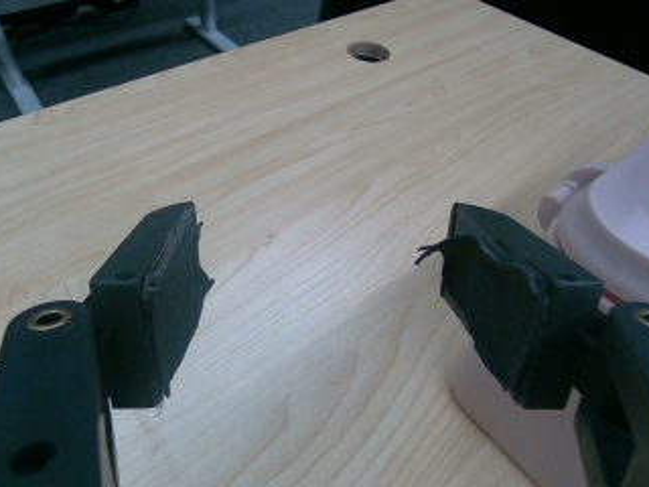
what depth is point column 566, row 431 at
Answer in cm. It's roughly 19.7 cm from the lens.
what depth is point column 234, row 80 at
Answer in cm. It's roughly 44.4 cm from the lens.
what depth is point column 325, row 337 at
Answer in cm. It's roughly 27.1 cm from the lens.
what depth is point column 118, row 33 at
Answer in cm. It's roughly 170.3 cm from the lens.
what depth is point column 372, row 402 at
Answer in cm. It's roughly 24.9 cm from the lens.
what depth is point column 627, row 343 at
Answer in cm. It's roughly 6.6 cm from the lens.
